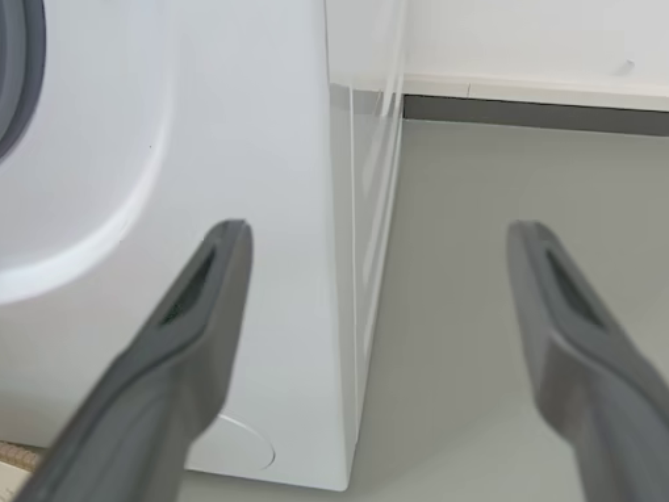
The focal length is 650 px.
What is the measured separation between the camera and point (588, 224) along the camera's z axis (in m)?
0.794

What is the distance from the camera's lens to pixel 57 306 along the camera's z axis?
414 millimetres

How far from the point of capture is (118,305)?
0.404 meters

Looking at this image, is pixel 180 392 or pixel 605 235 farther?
pixel 605 235

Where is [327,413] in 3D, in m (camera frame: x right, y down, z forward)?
(-0.005, 0.112, 0.462)

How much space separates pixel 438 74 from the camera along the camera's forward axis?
904 millimetres

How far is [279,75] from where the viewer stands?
0.267 metres

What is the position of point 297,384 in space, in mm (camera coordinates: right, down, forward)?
(-24, 87, 438)

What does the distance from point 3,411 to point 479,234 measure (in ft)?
1.745

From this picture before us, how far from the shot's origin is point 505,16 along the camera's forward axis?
0.827 meters

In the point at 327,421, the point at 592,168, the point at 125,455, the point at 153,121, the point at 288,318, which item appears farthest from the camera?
the point at 592,168

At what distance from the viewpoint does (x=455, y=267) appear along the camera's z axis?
75.7cm

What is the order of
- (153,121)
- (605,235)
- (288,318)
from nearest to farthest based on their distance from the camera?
1. (153,121)
2. (288,318)
3. (605,235)

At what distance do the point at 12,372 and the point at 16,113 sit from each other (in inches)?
9.15

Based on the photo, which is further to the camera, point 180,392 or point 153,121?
point 153,121

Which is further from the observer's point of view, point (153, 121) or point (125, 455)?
point (153, 121)

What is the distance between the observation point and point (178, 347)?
0.083 metres

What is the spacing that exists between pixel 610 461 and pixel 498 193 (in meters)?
0.795

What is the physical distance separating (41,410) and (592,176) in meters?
0.702

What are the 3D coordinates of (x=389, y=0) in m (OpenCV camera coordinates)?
(0.045, -0.206, 0.515)

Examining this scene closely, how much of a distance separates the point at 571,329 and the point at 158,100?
24.9 cm

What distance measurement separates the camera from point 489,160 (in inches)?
35.10

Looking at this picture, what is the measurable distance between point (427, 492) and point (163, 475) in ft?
1.794
